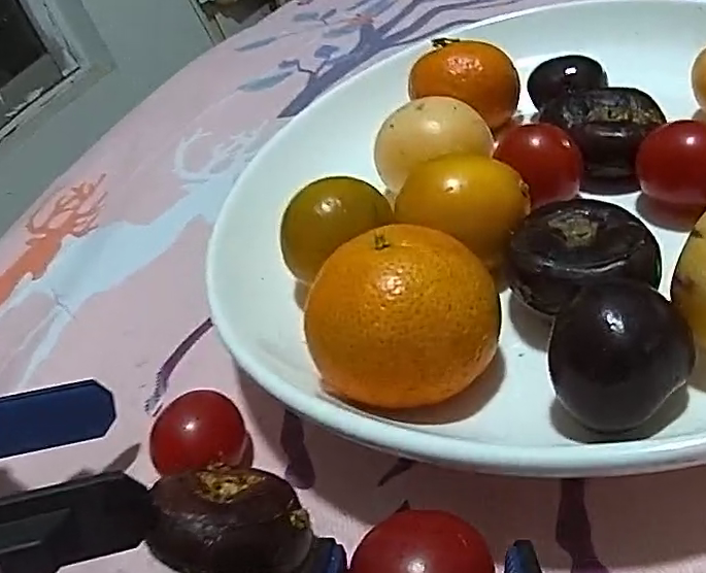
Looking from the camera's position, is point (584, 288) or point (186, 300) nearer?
point (584, 288)

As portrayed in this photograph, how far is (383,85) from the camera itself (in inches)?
11.44

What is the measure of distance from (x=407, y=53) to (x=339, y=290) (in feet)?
0.62

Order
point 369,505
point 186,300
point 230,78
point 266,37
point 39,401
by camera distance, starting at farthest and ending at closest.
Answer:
1. point 266,37
2. point 230,78
3. point 186,300
4. point 39,401
5. point 369,505

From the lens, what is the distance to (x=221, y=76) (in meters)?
0.52

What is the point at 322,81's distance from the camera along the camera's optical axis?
416 mm

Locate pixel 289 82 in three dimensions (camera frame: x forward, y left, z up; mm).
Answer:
(443, 48, 148)

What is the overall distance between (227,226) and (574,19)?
0.19 m

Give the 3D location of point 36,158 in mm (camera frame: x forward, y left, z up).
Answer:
(1283, 708, 310)

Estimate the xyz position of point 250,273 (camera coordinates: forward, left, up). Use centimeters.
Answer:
(20.8, 3.4, 0.5)

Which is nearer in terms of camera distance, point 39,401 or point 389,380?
point 389,380

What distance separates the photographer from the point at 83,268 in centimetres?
33.4

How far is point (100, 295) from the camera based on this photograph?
30.3 centimetres

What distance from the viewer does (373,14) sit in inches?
20.29

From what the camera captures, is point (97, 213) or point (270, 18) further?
point (270, 18)

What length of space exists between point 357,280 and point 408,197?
4.8 centimetres

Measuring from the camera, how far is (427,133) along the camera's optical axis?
216 mm

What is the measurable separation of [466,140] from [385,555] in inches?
5.81

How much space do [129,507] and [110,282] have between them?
7.89 inches

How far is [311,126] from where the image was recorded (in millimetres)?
274

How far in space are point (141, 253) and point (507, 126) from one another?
0.624ft

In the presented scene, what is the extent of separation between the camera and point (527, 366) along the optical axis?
159mm

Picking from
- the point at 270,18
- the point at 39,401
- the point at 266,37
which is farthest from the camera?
the point at 270,18
